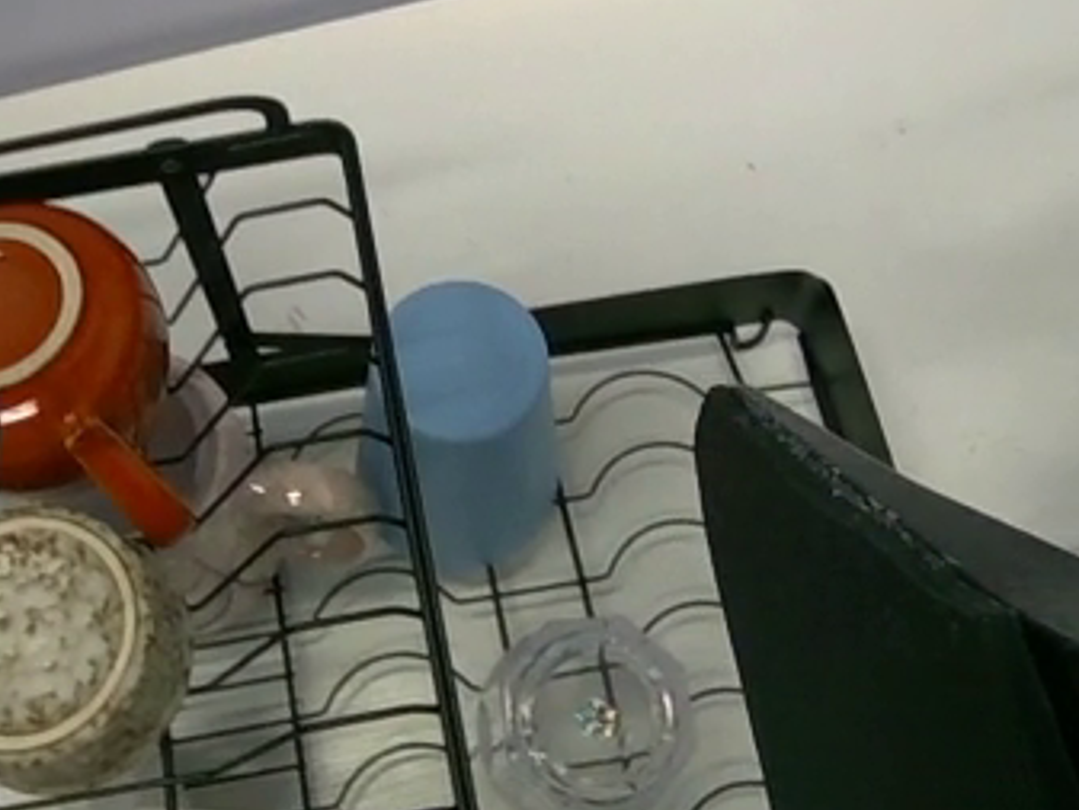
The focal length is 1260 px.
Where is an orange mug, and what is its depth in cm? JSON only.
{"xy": [27, 296], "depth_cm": 33.4}
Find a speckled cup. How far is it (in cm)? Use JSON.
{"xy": [62, 673], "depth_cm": 31.1}
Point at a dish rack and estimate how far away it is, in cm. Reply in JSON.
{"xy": [324, 715], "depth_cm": 51.1}
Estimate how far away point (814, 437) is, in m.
0.120
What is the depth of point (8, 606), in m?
0.318
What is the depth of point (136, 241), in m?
0.629
